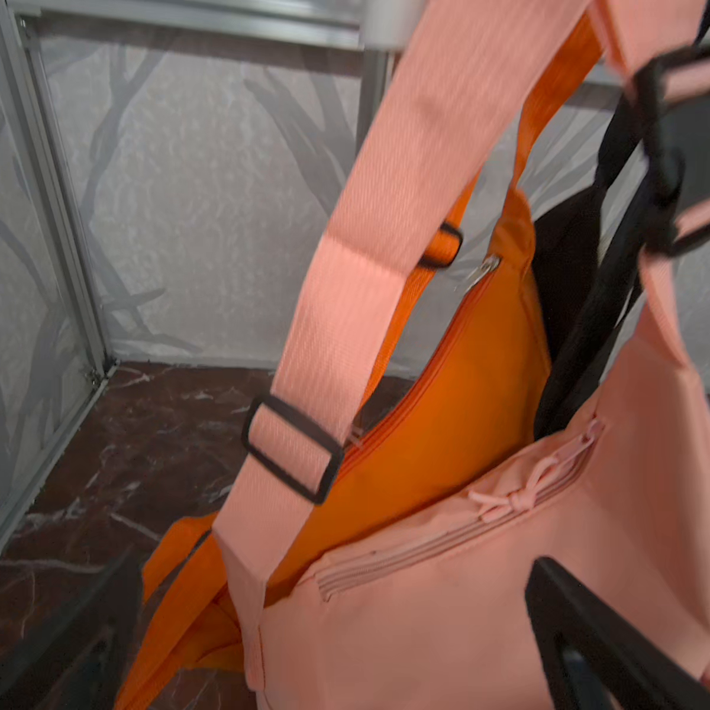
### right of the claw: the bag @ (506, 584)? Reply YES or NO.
YES

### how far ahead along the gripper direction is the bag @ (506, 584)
Around 0.083 m

